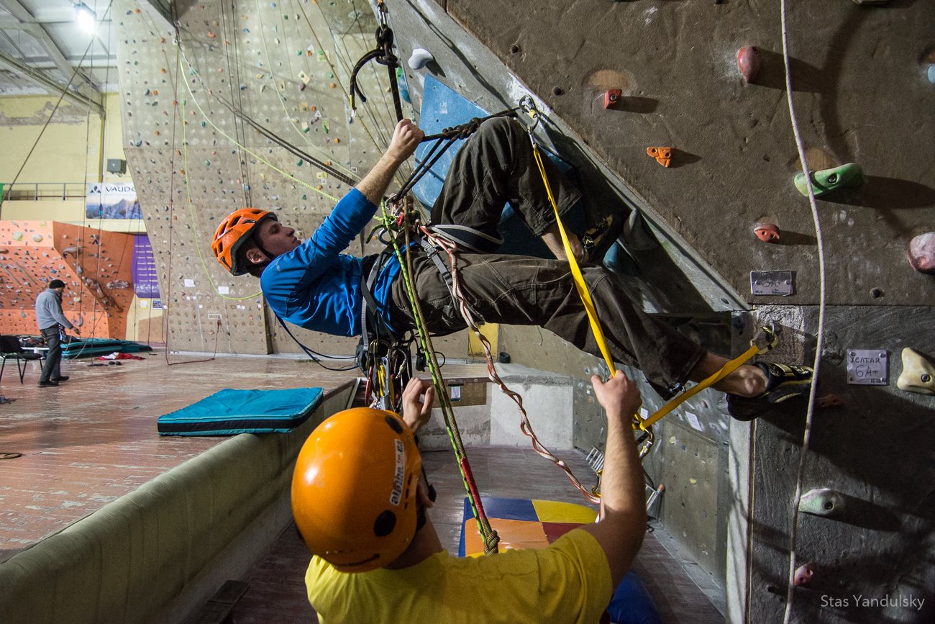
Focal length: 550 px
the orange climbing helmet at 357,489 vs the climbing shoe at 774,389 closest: The orange climbing helmet.
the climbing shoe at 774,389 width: 0.11 m.
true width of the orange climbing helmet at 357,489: 0.20 m.
